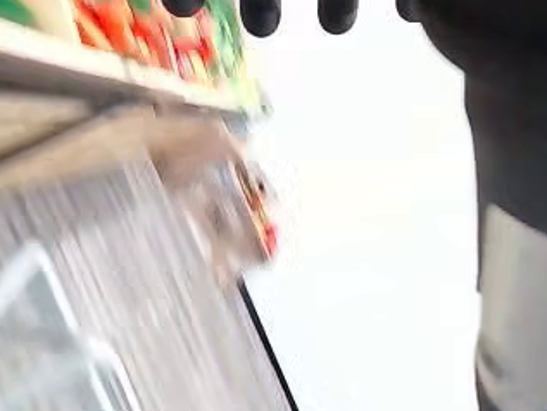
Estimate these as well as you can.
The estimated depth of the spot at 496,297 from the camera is 85 millimeters.
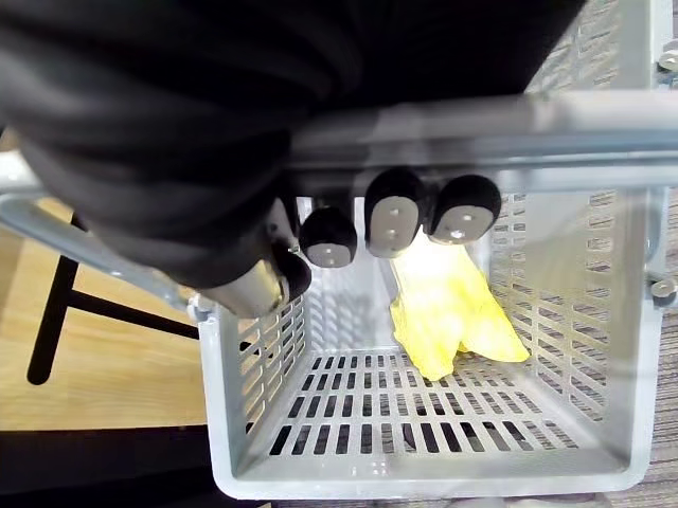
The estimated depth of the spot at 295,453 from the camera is 227 millimeters.
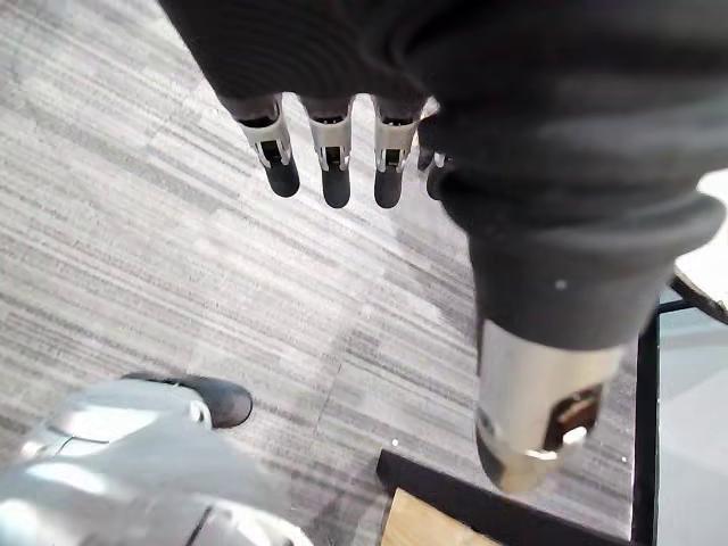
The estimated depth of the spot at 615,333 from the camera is 66 millimeters.
